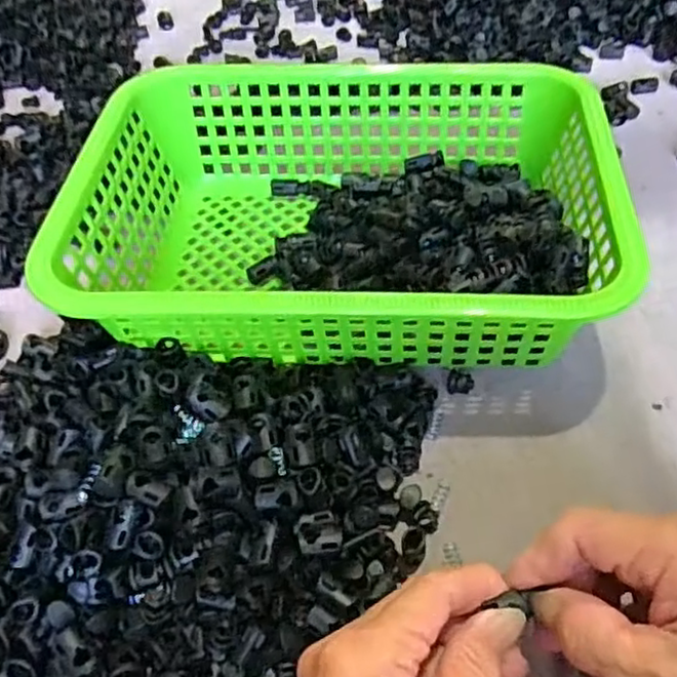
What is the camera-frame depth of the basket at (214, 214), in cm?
41.2
